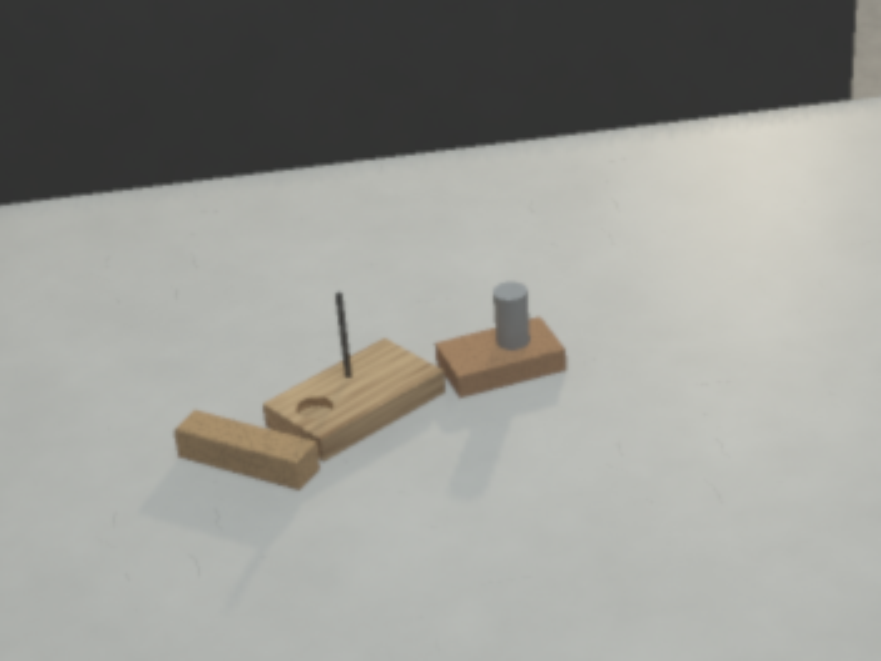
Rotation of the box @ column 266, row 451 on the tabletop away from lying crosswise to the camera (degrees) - 29°
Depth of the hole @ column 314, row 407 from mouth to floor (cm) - 0.6 centimeters
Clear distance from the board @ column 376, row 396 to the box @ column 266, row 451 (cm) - 0.7 centimeters
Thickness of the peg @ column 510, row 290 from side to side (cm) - 1.8 centimeters
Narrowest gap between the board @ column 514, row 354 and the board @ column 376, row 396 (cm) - 0.5 centimeters
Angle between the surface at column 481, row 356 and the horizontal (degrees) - 2°
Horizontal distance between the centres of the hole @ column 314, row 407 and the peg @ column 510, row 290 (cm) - 11.7 centimeters
